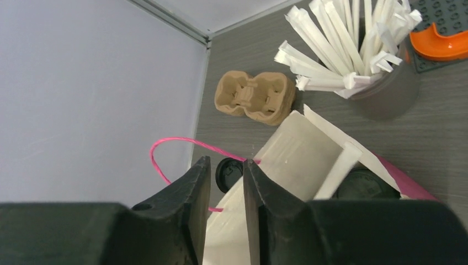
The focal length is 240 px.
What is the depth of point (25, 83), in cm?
53.1
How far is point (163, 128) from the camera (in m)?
0.78
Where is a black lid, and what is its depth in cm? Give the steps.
Location: (229, 169)
Endpoints: (217, 184), (238, 160)
Apparent span = √((238 - 217)² + (184 - 160)²) = 32 px
Physical span ≈ 8.6 cm
Depth = focal length × physical span / apparent span = 240 × 8.6 / 32 = 64.5 cm
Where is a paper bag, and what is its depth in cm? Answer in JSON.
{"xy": [309, 154], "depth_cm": 27.6}
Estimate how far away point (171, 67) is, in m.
0.79
